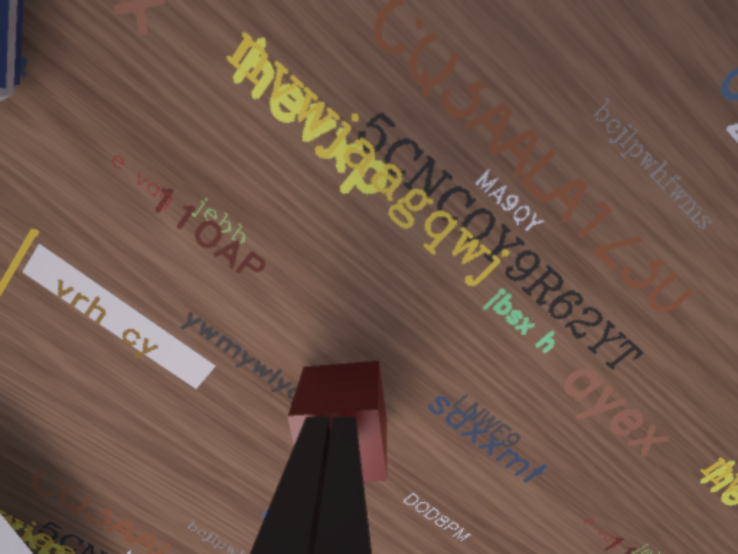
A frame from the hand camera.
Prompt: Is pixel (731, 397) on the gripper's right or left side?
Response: right

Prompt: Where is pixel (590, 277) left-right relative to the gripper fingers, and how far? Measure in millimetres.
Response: right by 68 millimetres

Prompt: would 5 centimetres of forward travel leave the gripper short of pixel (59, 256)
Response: no

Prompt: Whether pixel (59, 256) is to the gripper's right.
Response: no

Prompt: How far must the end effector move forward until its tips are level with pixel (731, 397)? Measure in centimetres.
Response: 2 centimetres

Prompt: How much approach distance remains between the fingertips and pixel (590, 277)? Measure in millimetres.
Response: 19 millimetres

